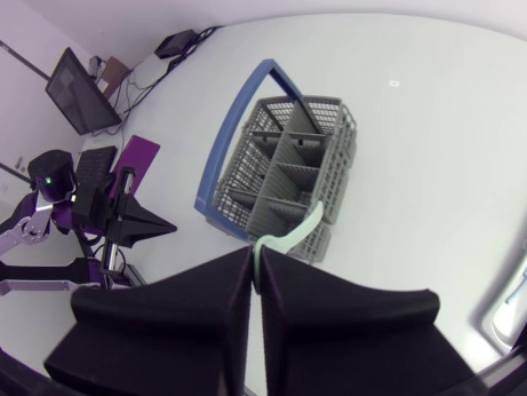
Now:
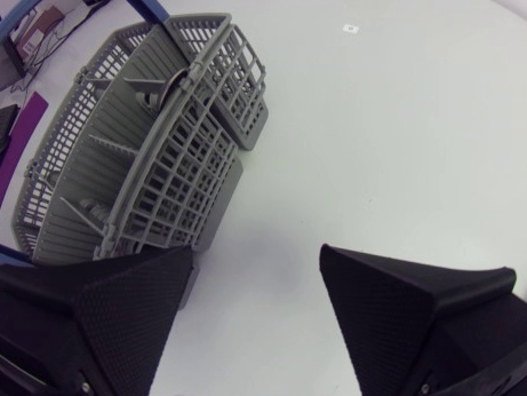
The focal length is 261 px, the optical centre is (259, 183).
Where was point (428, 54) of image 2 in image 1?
[443, 93]
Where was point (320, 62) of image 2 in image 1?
[380, 110]
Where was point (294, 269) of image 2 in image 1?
[383, 225]
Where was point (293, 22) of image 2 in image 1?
[358, 82]
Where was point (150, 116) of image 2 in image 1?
[298, 152]
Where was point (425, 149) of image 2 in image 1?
[444, 154]
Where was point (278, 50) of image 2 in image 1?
[354, 104]
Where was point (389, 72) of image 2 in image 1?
[420, 111]
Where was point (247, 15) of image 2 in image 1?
[326, 77]
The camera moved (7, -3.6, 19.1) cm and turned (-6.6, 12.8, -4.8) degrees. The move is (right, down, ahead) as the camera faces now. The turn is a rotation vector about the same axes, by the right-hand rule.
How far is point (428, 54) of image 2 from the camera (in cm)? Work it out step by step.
In image 1: (443, 93)
Lens distortion: too large to triangulate
Depth: about 22.6 cm
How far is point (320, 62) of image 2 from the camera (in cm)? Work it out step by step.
In image 1: (380, 110)
Lens distortion: too large to triangulate
Depth: about 25.9 cm
